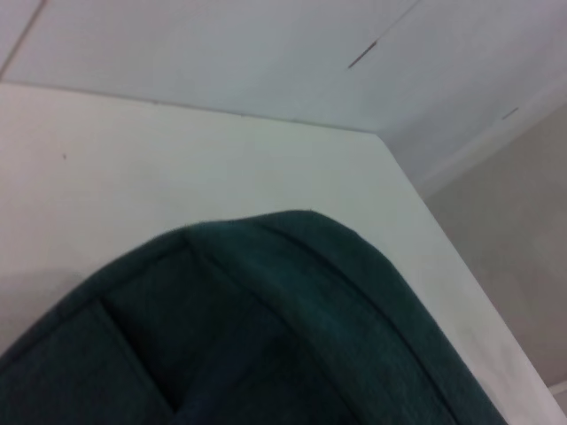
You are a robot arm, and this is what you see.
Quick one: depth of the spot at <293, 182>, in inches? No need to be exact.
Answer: Around 25 inches
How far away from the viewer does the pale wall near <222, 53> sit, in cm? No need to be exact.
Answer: Around 50 centimeters
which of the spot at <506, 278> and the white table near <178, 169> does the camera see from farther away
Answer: The spot at <506, 278>
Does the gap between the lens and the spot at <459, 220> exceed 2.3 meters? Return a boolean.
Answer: False
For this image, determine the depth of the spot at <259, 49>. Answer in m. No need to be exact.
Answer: Around 0.52 meters
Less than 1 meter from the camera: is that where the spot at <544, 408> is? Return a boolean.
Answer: True
